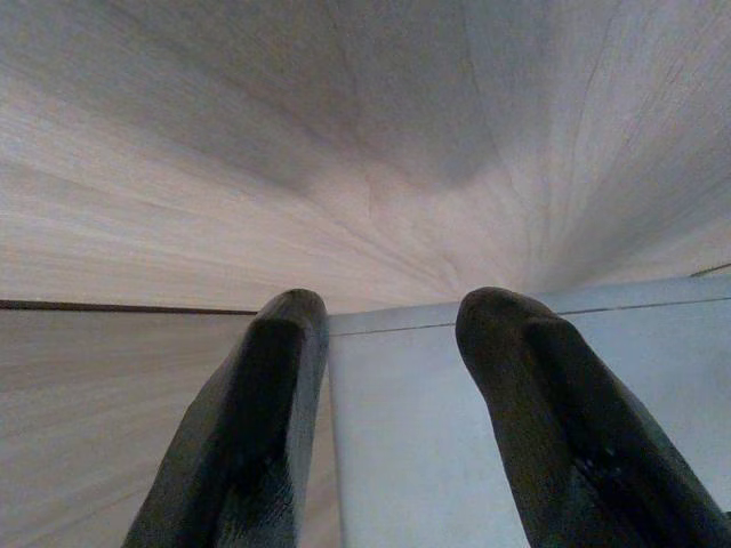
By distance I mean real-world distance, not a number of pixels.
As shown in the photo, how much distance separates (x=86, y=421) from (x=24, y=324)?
0.09 meters

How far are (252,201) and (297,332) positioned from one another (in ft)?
0.20

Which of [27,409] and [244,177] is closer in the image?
[244,177]

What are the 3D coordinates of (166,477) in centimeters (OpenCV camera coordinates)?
(-2.7, 2.8, 6.1)

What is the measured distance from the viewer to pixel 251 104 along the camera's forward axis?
0.08 m

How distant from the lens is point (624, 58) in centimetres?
7.7

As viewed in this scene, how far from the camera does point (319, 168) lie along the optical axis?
0.11 metres

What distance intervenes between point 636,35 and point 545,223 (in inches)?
4.95

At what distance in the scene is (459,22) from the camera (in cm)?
6.5

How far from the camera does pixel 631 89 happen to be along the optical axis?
0.286 ft

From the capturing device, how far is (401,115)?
0.286ft

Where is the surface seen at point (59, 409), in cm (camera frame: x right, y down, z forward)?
(-21.6, 10.2, 32.5)

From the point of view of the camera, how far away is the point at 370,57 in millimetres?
70

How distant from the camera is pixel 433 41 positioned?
0.223ft

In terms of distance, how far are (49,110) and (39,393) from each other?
0.31 metres

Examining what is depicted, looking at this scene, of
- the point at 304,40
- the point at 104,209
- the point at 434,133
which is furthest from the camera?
the point at 104,209

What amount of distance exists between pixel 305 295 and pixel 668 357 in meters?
0.68

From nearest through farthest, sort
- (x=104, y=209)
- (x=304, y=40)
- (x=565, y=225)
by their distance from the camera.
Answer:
1. (x=304, y=40)
2. (x=104, y=209)
3. (x=565, y=225)

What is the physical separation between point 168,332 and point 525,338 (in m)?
0.41

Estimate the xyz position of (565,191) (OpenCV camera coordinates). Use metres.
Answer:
(0.064, -0.024, 0.149)

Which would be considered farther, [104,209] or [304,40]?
[104,209]

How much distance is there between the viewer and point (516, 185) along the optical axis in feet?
0.45

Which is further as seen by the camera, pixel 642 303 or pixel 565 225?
pixel 642 303
